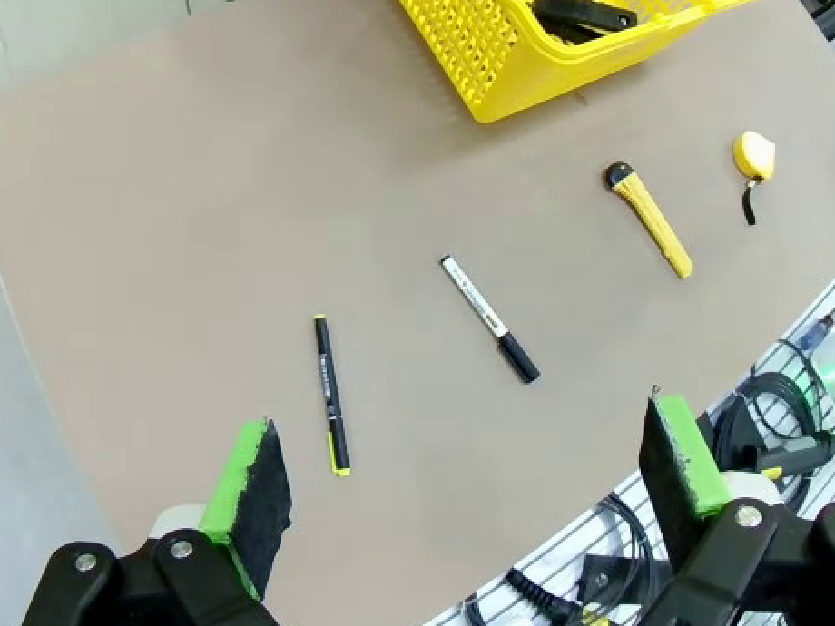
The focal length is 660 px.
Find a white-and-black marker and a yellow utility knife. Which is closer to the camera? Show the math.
White-and-black marker: at (507, 342), depth: about 57.6 cm
Yellow utility knife: at (623, 180), depth: about 66.9 cm
Compare the depths: 57.6 < 66.9
Closer to the camera: white-and-black marker
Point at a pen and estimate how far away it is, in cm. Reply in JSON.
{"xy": [336, 438], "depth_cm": 51.1}
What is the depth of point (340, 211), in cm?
58.3
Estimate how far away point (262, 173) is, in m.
0.57
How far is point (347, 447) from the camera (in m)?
0.51
